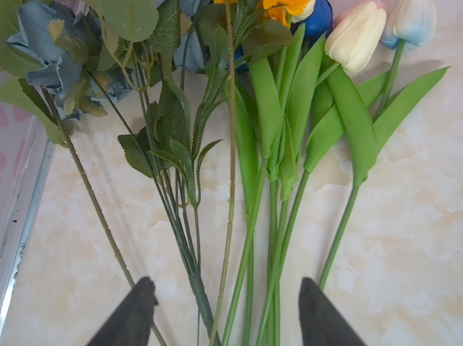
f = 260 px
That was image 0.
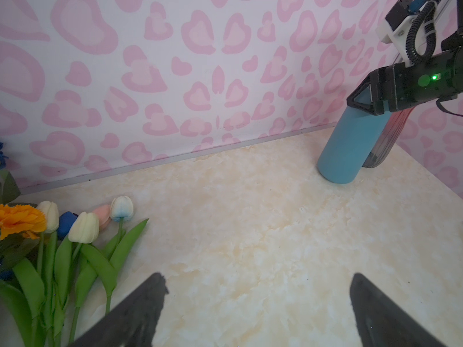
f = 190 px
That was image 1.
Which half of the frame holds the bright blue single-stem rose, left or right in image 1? Left
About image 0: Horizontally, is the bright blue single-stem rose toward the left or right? Right
